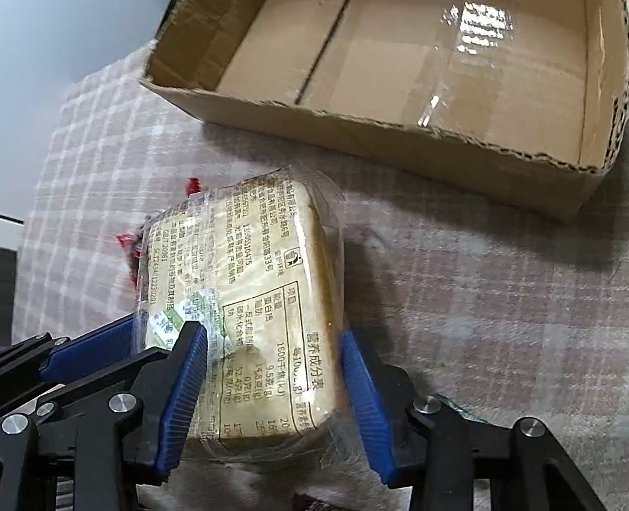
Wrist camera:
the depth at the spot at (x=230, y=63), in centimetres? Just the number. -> 25.4
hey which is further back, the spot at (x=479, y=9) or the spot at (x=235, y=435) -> spot at (x=479, y=9)
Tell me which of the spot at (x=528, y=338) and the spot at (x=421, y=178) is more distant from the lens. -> spot at (x=421, y=178)
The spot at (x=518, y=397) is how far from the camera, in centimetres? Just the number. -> 14.3
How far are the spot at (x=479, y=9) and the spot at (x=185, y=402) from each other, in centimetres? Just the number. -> 24.6
